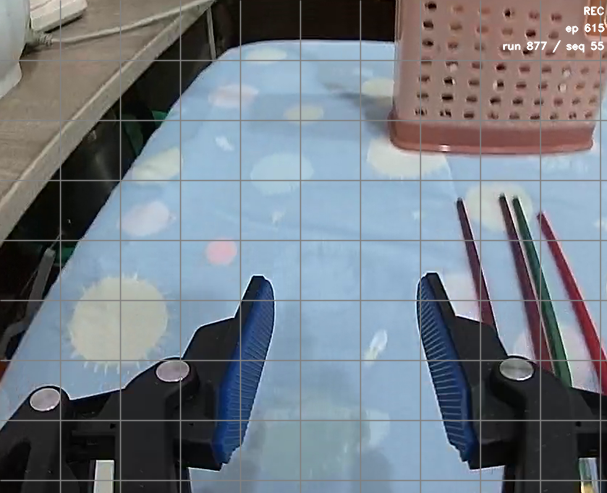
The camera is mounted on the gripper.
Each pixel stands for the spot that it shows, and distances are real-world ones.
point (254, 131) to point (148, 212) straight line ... 120 mm.
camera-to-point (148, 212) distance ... 306 mm.
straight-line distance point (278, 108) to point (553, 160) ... 248 mm.
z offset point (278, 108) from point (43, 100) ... 86 mm.
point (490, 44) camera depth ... 270 mm.
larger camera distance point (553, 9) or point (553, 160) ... Point (553, 160).
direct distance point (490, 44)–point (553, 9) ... 55 mm.
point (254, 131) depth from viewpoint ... 370 mm.
